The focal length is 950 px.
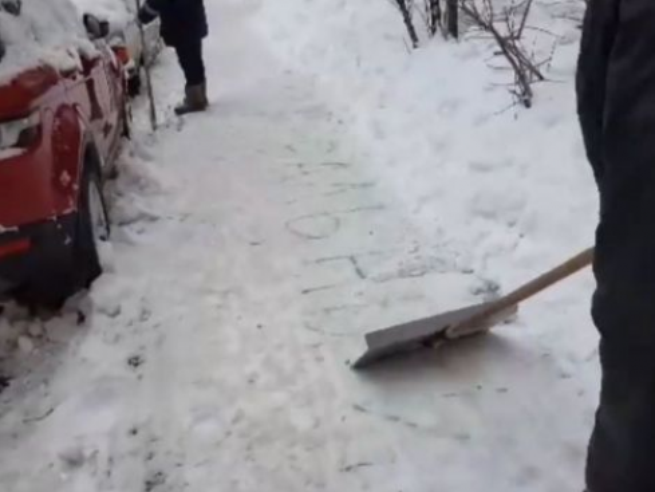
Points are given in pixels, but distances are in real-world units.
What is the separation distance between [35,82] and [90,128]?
3.56ft

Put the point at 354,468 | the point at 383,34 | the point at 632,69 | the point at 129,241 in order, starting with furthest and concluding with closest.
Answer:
the point at 383,34
the point at 129,241
the point at 354,468
the point at 632,69

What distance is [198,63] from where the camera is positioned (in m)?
9.08

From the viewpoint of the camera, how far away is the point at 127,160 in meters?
7.06

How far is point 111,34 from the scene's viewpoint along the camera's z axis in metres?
8.41

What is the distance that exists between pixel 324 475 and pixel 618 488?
1353mm

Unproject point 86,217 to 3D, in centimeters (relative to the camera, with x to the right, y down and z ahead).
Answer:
(-119, -14, 467)

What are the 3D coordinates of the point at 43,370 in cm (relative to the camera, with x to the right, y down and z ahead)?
(-125, 55, 417)

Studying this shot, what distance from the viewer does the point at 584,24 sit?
2000 millimetres

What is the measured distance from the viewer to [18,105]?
12.7 feet

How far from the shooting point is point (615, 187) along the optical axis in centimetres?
193

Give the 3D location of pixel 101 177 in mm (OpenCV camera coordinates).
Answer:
(-1281, -386, 5361)

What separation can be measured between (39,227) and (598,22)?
2.75 meters

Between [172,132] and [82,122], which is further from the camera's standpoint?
[172,132]

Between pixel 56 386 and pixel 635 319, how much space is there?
2785mm

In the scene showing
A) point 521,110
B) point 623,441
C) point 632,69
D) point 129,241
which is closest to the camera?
point 632,69

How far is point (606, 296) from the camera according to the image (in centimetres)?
203

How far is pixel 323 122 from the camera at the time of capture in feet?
26.3

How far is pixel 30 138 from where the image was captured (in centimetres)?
396

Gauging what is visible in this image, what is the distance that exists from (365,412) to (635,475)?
165 cm

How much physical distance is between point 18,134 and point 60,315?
1.04m

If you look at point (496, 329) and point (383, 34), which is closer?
point (496, 329)

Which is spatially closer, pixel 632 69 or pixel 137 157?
pixel 632 69
